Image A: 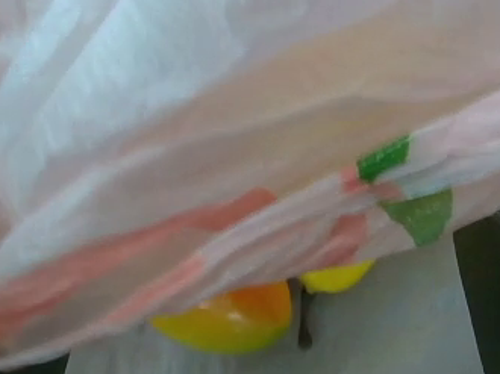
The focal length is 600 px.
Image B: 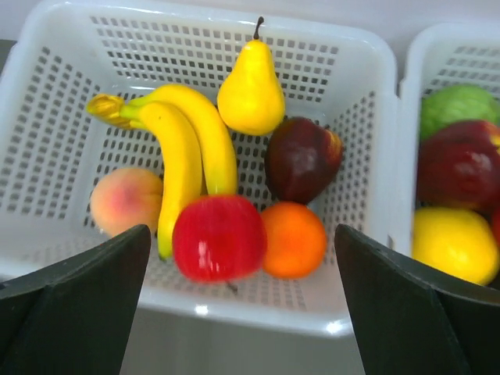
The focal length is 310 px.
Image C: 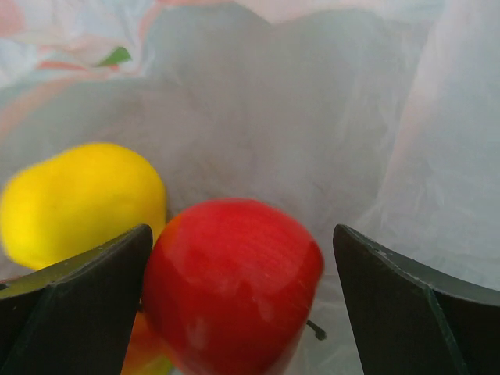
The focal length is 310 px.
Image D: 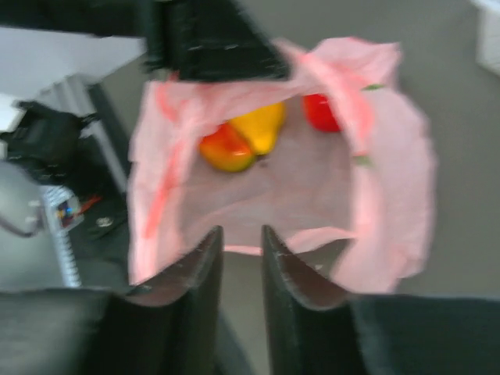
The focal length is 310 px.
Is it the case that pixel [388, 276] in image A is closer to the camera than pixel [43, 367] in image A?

No

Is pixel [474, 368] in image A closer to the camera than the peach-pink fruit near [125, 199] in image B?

Yes

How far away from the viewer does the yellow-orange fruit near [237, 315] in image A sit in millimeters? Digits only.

202

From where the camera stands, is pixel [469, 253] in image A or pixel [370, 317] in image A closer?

pixel [469, 253] in image A

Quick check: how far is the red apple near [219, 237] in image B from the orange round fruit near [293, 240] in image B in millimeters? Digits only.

82

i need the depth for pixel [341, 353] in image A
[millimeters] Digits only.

211

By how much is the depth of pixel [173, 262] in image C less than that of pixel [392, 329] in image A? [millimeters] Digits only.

96

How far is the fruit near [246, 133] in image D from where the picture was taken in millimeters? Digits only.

408

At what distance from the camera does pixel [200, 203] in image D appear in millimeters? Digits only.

403

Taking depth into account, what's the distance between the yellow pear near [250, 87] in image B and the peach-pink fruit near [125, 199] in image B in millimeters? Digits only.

156

